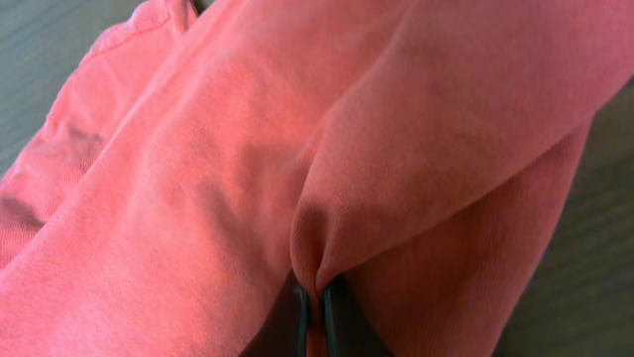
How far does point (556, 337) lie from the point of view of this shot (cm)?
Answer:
8.9 centimeters, roughly.
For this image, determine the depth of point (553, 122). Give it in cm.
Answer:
It's about 9.2 centimeters away.
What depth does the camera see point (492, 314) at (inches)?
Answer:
I'd say 3.6 inches.
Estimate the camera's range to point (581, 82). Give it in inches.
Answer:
Looks like 3.6 inches.
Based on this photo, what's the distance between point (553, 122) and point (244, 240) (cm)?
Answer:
roughly 10.3 centimeters
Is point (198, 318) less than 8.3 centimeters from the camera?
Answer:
no
